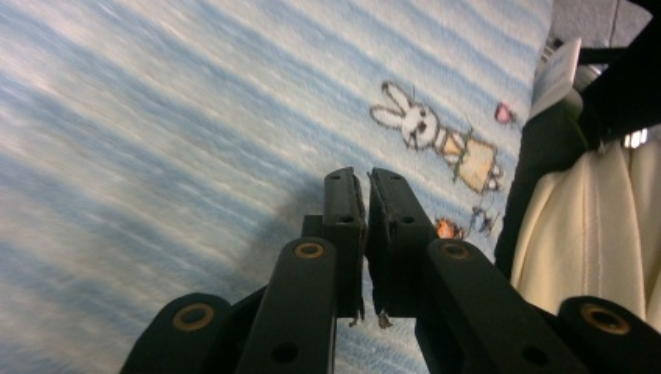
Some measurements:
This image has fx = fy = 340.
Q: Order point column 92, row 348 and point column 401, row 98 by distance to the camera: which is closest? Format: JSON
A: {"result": "point column 92, row 348"}
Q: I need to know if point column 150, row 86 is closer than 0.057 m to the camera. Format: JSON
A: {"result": false}
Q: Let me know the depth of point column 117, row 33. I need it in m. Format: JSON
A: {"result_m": 0.12}
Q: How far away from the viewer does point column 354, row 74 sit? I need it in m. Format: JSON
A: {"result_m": 0.14}
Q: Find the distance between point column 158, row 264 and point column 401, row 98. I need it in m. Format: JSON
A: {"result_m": 0.11}
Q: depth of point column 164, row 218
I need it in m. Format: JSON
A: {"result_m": 0.11}
